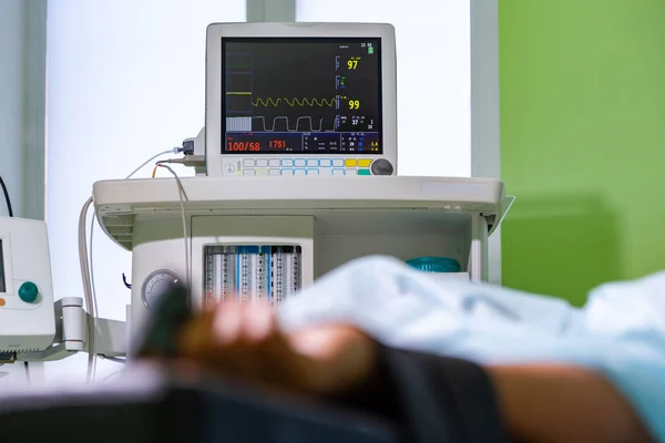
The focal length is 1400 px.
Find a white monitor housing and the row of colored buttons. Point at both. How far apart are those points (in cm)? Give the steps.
White monitor housing: at (300, 99), depth ≈ 222.2 cm
Row of colored buttons: at (306, 162), depth ≈ 216.9 cm
Difference in the image plane ≈ 10.3 cm
Depth difference = 222.2 - 216.9 = 5.3 cm
Distance = √(difference in the image plane² + depth difference²) = √(10.3² + 5.3²) = 11.6 cm
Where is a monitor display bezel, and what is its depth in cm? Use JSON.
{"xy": [296, 32], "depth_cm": 222.3}
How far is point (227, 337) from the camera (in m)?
1.01
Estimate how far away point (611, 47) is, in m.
2.79
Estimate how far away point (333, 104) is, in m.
2.22
